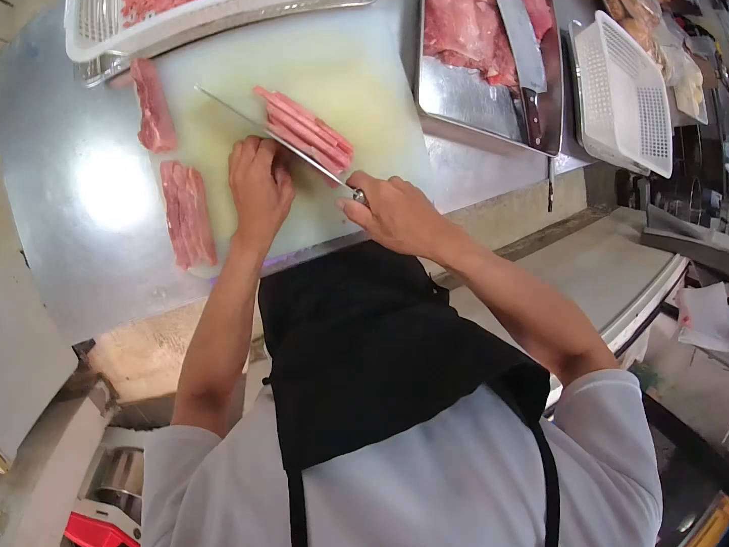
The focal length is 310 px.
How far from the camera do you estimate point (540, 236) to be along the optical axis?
1.522 meters

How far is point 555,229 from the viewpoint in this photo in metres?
1.564

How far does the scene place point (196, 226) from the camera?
35.8 cm

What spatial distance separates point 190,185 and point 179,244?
0.080 meters

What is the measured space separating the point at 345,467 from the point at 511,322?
0.238 meters

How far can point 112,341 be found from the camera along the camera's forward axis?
1.193 m

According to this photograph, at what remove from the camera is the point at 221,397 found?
0.329m

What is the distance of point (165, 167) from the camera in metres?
0.316

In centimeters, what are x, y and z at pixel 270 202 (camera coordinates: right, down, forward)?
(-11.2, -8.4, 35.0)

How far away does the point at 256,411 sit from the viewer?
253 millimetres

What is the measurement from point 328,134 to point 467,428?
0.361 meters

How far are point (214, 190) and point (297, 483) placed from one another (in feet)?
1.206

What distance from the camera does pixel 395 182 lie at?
0.337 meters

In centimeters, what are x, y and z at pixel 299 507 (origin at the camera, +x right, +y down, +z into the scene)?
(-3.6, 14.7, 15.0)

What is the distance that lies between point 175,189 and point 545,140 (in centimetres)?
62.3

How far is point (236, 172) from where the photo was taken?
335mm

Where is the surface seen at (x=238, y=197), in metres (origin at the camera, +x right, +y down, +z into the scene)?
(-0.150, -0.091, 0.343)
